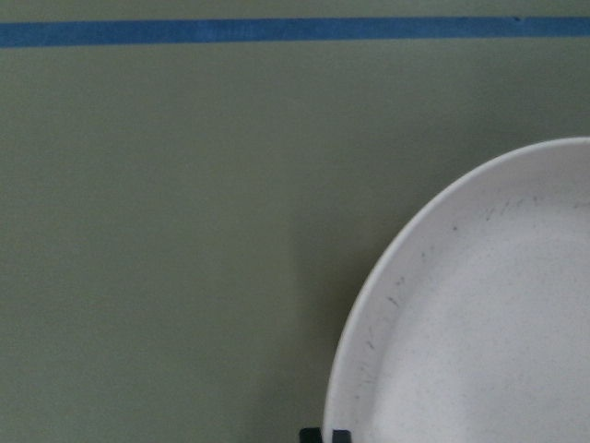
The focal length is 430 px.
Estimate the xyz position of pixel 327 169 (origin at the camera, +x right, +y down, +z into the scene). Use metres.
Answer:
(0.014, -0.024, 0.188)

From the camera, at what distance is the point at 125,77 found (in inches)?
6.94

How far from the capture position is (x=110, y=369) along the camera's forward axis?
0.565 ft

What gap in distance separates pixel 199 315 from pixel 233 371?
0.028 m

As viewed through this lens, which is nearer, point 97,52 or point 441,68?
point 97,52

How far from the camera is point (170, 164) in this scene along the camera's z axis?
17.8cm

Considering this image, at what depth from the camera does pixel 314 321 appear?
185mm

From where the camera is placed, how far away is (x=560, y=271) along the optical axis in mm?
185

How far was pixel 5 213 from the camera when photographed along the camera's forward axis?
0.551 feet

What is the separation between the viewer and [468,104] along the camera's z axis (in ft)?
0.653

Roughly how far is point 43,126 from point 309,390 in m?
0.154

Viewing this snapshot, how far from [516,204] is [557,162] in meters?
0.022

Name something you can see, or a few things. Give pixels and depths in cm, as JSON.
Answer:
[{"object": "plate", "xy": [479, 323], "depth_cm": 18.0}]

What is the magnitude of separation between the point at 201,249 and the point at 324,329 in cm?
6.3

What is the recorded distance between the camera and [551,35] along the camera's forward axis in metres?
0.206

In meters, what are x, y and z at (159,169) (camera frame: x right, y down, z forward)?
(-0.056, -0.023, 0.177)

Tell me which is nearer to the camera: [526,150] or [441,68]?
[526,150]
